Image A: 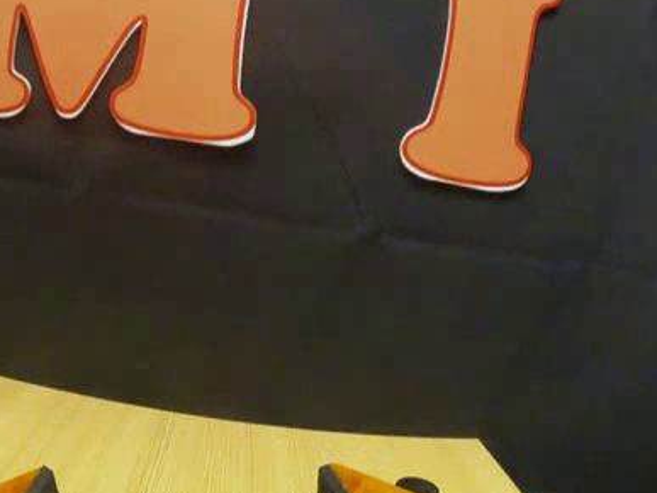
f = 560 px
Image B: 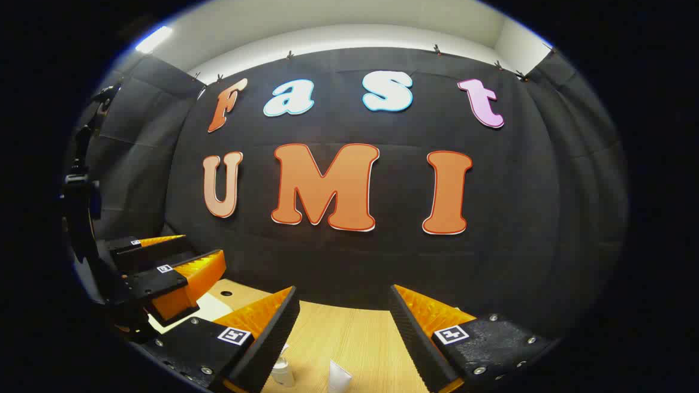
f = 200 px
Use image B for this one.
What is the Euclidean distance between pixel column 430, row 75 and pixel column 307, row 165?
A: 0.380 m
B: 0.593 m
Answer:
B
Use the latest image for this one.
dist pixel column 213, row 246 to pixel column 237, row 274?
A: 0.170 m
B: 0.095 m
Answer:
A
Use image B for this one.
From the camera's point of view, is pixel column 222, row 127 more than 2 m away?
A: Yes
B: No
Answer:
B
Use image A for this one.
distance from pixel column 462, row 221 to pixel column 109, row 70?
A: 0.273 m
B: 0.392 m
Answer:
B
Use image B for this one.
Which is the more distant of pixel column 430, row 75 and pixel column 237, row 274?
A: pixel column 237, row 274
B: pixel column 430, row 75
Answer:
A
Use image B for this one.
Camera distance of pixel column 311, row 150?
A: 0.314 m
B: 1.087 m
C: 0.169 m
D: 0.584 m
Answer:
D
